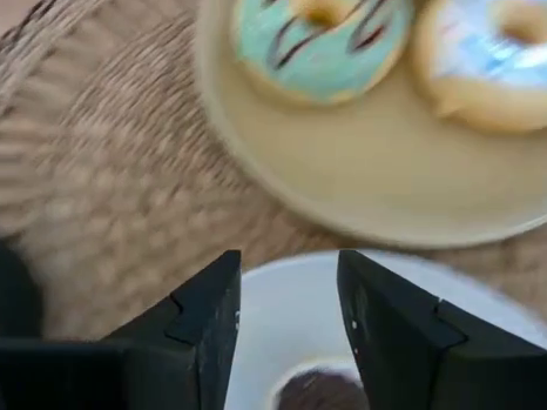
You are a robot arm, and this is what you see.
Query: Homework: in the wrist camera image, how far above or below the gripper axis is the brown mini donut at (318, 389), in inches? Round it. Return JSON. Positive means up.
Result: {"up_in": -3}
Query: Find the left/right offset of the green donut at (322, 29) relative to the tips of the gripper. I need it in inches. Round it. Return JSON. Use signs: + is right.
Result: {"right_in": 1}
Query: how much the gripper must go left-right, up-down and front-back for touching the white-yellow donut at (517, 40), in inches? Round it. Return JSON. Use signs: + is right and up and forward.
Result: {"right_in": 4, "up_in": 3, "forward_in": 3}
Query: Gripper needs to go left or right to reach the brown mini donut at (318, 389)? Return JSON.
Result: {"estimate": "right"}
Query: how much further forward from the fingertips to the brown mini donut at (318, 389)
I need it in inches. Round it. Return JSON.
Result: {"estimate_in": 1}
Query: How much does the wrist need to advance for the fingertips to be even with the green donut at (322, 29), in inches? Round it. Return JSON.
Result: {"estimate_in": 4}
